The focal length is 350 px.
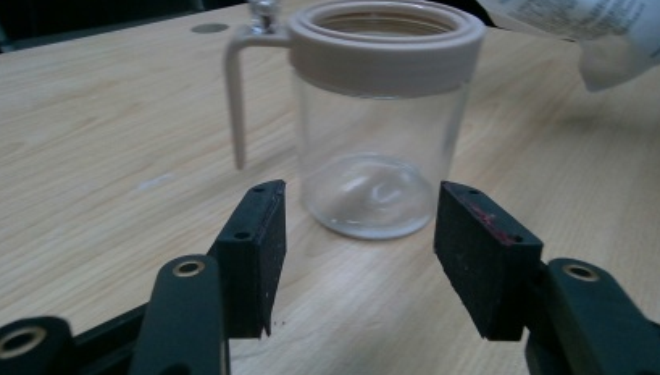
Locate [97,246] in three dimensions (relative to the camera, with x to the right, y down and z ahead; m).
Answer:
(-0.114, 0.029, 0.170)

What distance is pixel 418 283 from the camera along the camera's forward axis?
154 millimetres

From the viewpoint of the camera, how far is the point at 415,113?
0.434 feet

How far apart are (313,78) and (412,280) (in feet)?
0.314

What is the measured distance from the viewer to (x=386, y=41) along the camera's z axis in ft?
0.385

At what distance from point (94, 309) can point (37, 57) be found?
377 mm

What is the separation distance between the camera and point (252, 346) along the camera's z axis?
0.432 feet

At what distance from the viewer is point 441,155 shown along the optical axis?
0.154 metres

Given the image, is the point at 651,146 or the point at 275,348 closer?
the point at 275,348

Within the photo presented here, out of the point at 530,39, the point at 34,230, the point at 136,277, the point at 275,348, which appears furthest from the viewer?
the point at 530,39

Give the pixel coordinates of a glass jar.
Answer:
[381,126]

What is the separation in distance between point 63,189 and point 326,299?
172mm

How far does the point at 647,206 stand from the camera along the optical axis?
0.194 metres

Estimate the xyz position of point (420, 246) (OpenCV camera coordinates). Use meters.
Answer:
(0.044, 0.029, 0.171)

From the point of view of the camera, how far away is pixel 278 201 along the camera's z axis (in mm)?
90

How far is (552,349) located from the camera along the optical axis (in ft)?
0.204

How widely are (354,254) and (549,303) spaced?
0.108 metres

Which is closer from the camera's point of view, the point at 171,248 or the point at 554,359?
the point at 554,359
